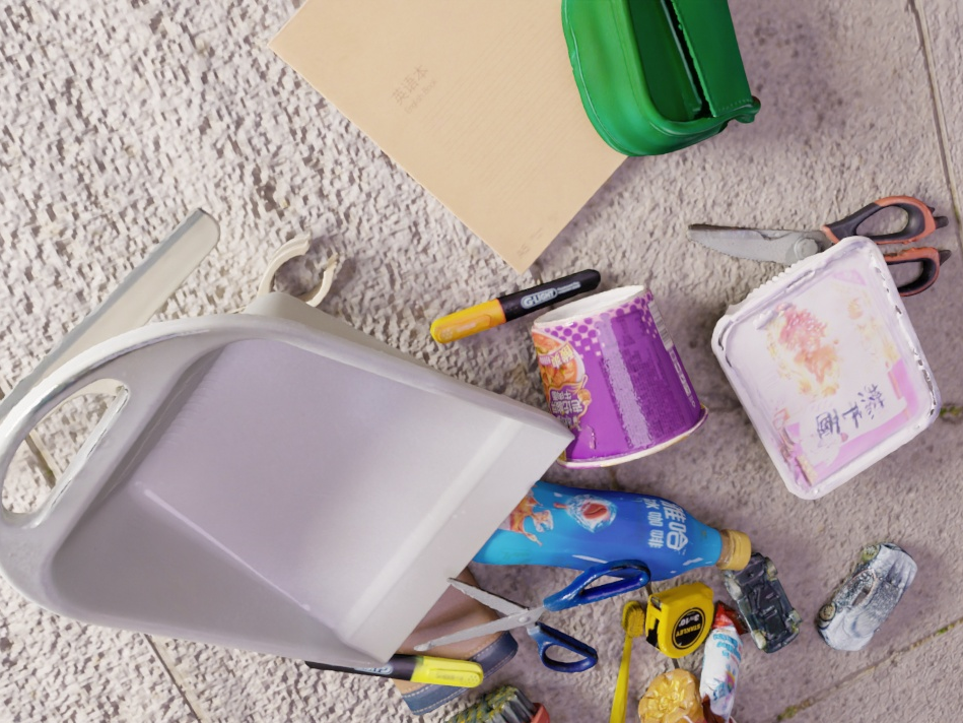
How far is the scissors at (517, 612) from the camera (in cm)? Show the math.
Opposite edges: (417, 649), (649, 573)
True size across the line of sight ≈ 17.2 cm
Size in pixels = √((649 − 417)² + (649 − 573)²) = 244 px
Focal length ≈ 930 px
Distance from the camera = focal length × true size ÷ size in pixels = 930 × 17.2 ÷ 244 = 65.6 cm
